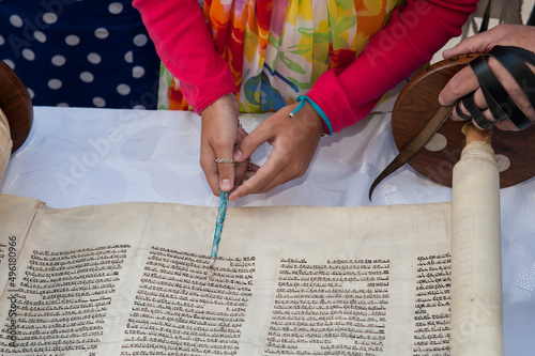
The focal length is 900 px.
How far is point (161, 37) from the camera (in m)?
1.251
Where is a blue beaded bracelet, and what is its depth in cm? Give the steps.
Location: (314, 107)
Edge pixels: (296, 98), (332, 125)
Span in the image = sqrt((332 - 296)^2 + (125 - 98)^2) = 45 px
Physical span: about 6.0 cm
Distance from the camera = focal length * physical span / span in the image = 900 * 6.0 / 45 = 120.0 cm
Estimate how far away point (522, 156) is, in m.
1.142
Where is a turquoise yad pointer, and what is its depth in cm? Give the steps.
Location: (218, 229)
Edge pixels: (209, 277), (226, 191)
Span in the image = sqrt((226 - 209)^2 + (277 - 191)^2) = 88 px
Physical span: about 11.1 cm
Distance from the camera = focal length * physical span / span in the image = 900 * 11.1 / 88 = 113.5 cm
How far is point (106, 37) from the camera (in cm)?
150.9
